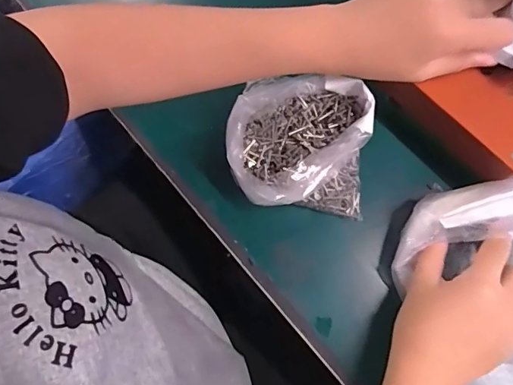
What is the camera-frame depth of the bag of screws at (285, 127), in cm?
37.4
